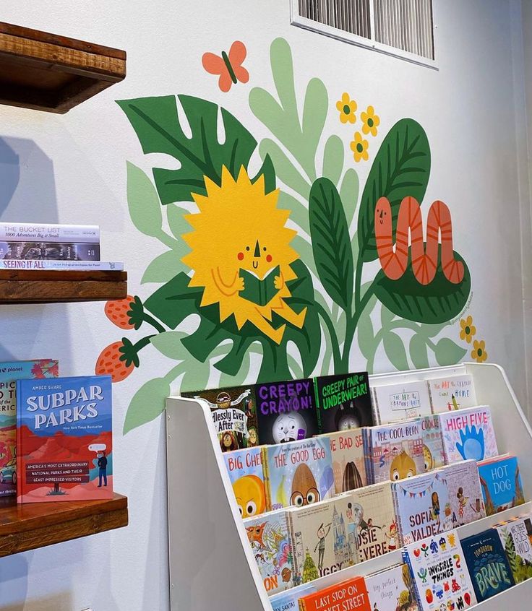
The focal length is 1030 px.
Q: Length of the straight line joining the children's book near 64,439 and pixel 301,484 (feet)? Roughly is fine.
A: 2ft
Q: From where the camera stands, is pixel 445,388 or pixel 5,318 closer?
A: pixel 5,318
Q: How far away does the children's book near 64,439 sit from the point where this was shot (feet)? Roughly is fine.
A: 6ft
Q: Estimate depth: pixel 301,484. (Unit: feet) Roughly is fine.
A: 7ft
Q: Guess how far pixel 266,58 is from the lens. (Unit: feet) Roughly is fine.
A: 7ft
